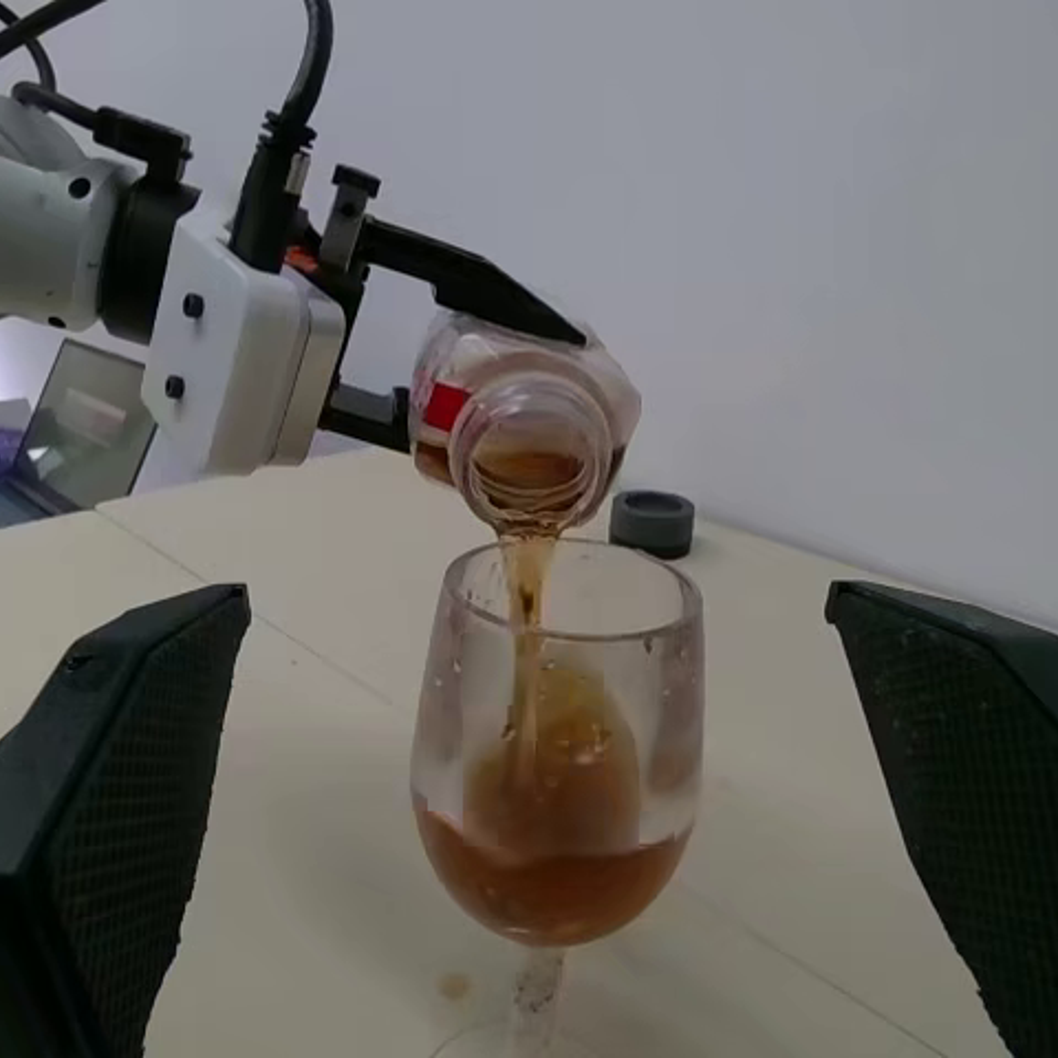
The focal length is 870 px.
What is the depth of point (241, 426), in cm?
19.3
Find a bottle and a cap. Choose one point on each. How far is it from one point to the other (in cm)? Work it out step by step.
Bottle: pixel (523, 419), depth ~ 20.9 cm
Cap: pixel (651, 523), depth ~ 63.4 cm
Gap in the image plane ~ 13.3 cm
Depth gap = 63.4 - 20.9 = 42.5 cm
Distance = sqrt(gap in the image plane**2 + depth gap**2) = sqrt(13.3**2 + 42.5**2) = 44.5 cm
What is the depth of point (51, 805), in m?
0.061
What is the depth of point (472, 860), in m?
0.199
